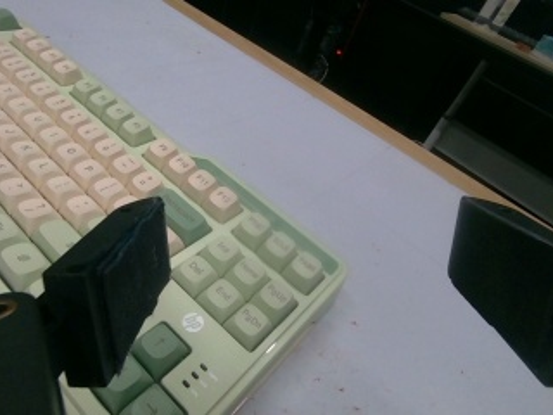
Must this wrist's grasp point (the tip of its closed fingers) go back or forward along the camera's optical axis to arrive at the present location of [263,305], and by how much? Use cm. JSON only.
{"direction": "forward", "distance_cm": 7.4}

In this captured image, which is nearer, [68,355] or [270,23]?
[68,355]

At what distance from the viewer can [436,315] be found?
266 mm

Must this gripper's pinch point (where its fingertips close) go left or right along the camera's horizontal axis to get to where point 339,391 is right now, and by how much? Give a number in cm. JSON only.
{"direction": "right", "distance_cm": 2.4}

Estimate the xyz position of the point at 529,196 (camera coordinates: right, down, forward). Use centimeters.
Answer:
(102.5, -4.6, 150.3)

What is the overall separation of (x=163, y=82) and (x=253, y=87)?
0.357 ft

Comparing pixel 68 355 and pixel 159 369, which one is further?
pixel 159 369

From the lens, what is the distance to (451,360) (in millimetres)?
240

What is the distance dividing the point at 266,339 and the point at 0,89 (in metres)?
0.239

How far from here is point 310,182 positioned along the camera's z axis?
1.114 feet

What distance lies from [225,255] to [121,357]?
0.418 ft

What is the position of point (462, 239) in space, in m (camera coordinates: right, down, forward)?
(0.047, 0.008, 0.095)

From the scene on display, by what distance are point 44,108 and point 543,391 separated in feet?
1.255

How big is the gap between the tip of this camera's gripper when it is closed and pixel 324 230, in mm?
187

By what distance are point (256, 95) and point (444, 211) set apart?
0.795 feet

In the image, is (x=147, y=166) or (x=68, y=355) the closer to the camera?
(x=68, y=355)

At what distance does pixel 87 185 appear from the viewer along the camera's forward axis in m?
0.216

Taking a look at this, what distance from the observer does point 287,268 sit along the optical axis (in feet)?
0.680

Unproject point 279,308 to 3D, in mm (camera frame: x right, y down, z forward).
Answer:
(1, 50, 185)

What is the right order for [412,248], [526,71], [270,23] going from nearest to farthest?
[412,248] → [526,71] → [270,23]

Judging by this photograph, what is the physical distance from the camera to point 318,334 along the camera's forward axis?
224 millimetres

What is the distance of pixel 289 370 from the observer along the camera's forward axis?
0.658ft

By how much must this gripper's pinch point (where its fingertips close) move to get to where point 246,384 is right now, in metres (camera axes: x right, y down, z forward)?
(-0.023, 0.071, 0.052)

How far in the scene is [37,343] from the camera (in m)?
0.054

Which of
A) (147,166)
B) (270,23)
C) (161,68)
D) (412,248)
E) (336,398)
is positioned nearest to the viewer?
(336,398)

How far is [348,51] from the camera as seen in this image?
1984 millimetres

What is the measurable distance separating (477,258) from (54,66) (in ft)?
1.017
